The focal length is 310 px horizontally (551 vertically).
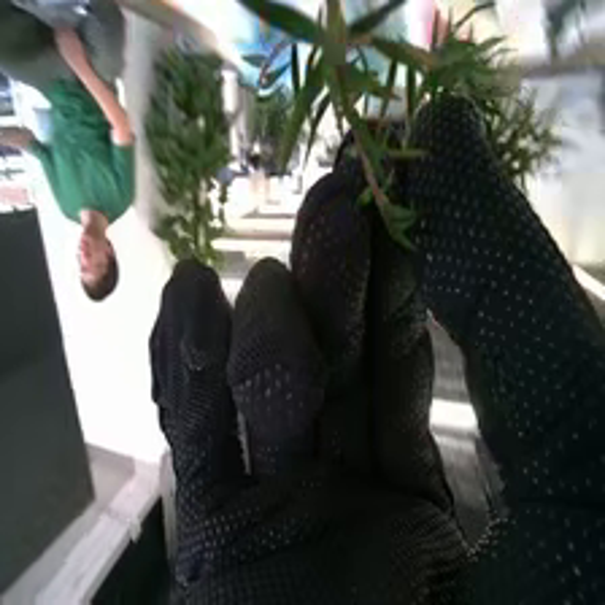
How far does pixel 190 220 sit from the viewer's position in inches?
112.33

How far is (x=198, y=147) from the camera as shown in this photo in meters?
2.72

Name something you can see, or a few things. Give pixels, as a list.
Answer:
- slender green leafy sprig [336, 82]
